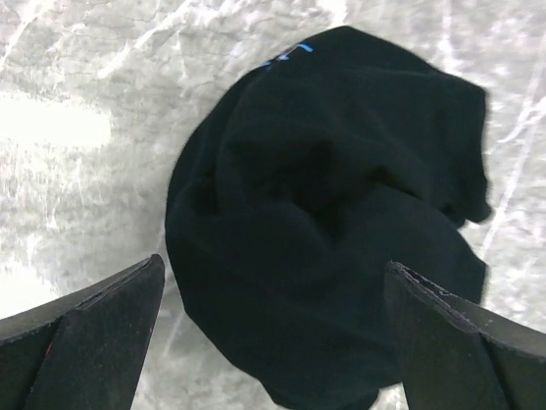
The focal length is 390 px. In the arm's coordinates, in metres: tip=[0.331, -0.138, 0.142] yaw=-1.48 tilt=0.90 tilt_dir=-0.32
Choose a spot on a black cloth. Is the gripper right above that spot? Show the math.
Black cloth: pixel (333, 166)
Where the gripper would land: (243, 255)
Error right in the picture ≈ 0.048 m
Error up in the picture ≈ 0.044 m
Picture right, in the arm's axes = (cos(yaw), sin(yaw)) = (cos(-1.48), sin(-1.48)) = (0.091, -0.996)
Picture up, in the arm's axes = (-sin(yaw), cos(yaw)) = (0.996, 0.091)
Move = error right × picture right + error up × picture up = 0.048 × (0.091, -0.996) + 0.044 × (0.996, 0.091) = (0.048, -0.044) m
Target = tip + move = (0.331, -0.138) + (0.048, -0.044) = (0.379, -0.182) m
Distance to move = √(0.048² + (-0.044)²) = 0.065 m
Lined up (within 0.02 m)? 0.065 ≥ 0.02, so no
